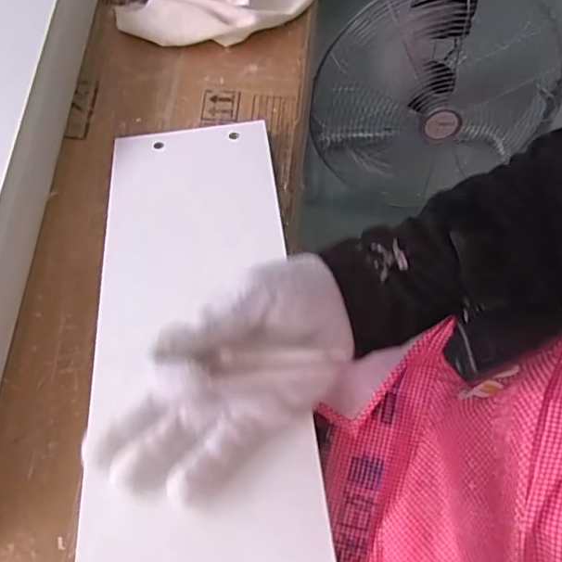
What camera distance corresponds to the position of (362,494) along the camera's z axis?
419 millimetres

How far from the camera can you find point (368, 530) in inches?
16.20

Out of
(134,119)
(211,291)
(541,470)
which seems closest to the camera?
(541,470)

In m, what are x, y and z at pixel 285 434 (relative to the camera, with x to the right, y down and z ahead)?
(0.002, 0.084, 0.302)

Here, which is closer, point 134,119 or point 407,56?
point 134,119

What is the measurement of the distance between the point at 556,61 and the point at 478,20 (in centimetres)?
16.4

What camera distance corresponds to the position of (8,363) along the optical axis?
0.41m

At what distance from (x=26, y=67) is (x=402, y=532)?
0.46m

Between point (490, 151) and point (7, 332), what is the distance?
1.21 m

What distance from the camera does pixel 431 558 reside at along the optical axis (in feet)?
1.27

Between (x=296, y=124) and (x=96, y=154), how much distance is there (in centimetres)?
17.6

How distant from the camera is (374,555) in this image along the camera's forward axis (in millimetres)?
399

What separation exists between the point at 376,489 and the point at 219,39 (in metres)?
0.42

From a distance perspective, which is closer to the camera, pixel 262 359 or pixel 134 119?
pixel 262 359

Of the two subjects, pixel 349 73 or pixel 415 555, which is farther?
pixel 349 73

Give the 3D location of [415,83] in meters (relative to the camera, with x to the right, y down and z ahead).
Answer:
(0.257, -0.377, 1.052)

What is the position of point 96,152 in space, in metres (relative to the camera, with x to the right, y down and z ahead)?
(-0.160, -0.111, 0.481)

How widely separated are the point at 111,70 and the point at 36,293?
0.727 feet

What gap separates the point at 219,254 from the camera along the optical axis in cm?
40.5

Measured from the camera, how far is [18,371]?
41.1 cm

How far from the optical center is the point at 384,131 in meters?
1.28

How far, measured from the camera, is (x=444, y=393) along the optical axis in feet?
1.42

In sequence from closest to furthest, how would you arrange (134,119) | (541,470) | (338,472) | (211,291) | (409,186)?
(541,470)
(211,291)
(338,472)
(134,119)
(409,186)
